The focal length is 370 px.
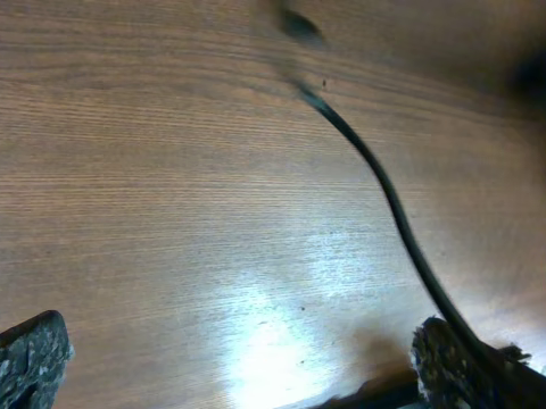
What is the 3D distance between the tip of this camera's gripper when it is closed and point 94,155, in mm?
183

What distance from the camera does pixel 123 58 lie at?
0.221m

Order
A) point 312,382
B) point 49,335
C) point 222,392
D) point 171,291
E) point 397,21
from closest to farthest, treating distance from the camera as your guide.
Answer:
point 49,335
point 171,291
point 397,21
point 222,392
point 312,382

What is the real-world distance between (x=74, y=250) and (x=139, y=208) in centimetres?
5.1

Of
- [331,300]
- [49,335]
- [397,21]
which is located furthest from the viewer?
[331,300]

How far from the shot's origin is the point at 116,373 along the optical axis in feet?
0.918

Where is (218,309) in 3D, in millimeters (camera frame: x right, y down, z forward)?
(-46, 88, 307)

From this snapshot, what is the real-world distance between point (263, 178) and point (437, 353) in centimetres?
21.4

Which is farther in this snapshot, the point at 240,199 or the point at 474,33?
the point at 474,33

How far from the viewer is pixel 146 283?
0.270 metres

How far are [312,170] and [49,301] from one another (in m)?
0.219

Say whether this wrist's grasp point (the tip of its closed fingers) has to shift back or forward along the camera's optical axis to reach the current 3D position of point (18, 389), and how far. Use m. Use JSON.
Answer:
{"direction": "back", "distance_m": 0.022}

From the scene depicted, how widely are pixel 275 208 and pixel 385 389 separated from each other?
30.0cm

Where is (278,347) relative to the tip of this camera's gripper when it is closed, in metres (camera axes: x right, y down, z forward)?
(0.011, 0.102, 0.256)

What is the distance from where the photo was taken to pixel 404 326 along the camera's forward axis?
0.434 meters

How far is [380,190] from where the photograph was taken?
353mm

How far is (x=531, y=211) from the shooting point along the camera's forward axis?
0.488 m

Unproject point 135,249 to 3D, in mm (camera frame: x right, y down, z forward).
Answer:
(-98, 32, 259)

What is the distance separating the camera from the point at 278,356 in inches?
13.96

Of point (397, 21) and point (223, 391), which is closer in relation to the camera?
point (397, 21)

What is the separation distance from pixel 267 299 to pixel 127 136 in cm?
18.2

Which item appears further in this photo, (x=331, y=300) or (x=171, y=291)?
(x=331, y=300)

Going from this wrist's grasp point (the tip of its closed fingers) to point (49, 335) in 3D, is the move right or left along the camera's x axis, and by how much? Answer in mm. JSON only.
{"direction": "left", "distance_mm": 45}

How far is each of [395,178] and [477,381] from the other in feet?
0.973

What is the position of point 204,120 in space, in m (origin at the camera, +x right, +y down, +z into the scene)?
(-0.048, -0.058, 0.256)

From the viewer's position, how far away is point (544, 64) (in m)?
0.411

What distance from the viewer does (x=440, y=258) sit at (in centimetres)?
42.7
